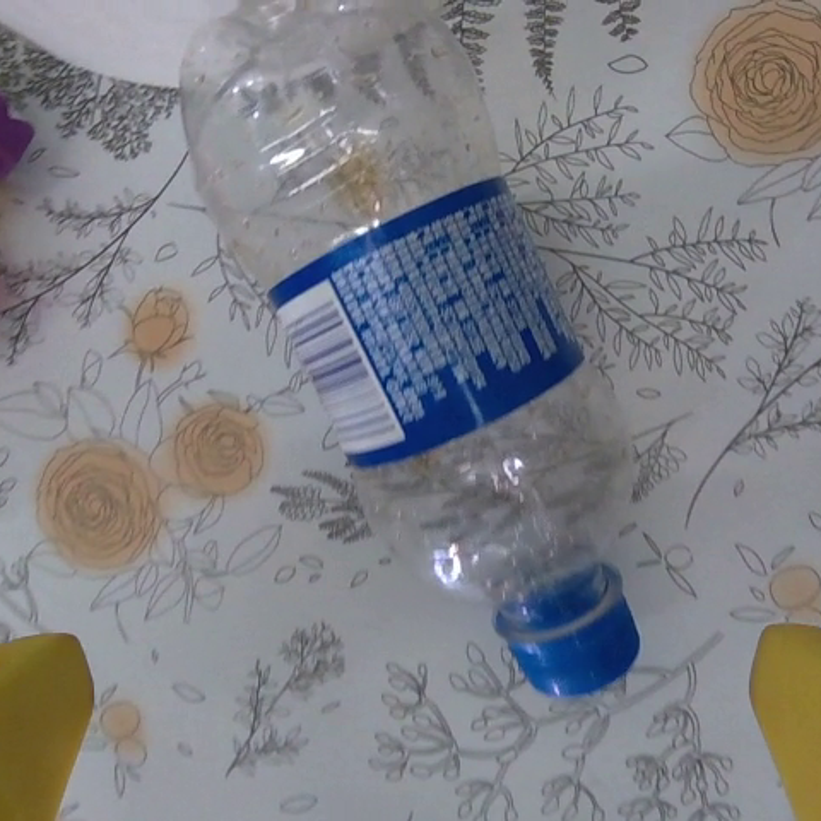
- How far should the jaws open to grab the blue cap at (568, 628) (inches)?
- 1.1 in
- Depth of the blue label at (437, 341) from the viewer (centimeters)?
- 12.2 cm
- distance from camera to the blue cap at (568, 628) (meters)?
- 0.147 m
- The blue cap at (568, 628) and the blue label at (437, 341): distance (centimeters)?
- 7.2 cm
